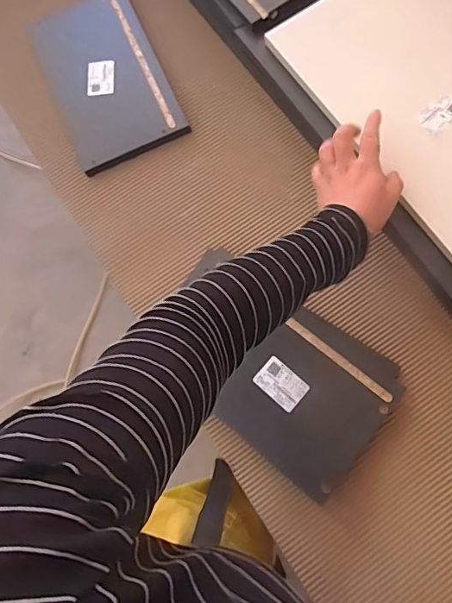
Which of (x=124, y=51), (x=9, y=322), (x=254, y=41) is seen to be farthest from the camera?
(x=9, y=322)

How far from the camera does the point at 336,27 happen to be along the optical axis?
65.5 cm

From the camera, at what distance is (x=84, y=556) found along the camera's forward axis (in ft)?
0.675

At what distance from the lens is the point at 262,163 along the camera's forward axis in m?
0.721

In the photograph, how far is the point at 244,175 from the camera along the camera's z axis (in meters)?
0.731

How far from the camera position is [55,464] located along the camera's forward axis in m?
0.226

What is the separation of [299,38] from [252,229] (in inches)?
10.98

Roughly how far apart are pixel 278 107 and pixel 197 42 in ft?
0.563

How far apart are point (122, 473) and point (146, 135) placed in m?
0.589

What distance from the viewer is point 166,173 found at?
0.743 m

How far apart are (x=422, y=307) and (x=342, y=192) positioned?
0.672ft

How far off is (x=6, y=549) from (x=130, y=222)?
59.9 centimetres

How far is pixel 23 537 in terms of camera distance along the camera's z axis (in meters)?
0.196

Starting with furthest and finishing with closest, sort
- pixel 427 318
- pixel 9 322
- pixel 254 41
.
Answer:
pixel 9 322
pixel 254 41
pixel 427 318

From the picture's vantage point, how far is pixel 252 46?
683 millimetres

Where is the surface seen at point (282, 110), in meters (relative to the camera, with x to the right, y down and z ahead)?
(0.092, -0.297, 0.727)

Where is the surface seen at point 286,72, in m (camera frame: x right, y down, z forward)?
(0.090, -0.324, 0.660)

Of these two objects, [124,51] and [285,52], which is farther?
[124,51]

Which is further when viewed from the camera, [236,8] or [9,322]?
[9,322]

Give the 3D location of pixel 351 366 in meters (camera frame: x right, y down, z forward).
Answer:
(0.160, 0.078, 0.592)

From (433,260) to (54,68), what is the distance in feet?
2.119

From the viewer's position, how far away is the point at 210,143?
0.735 meters
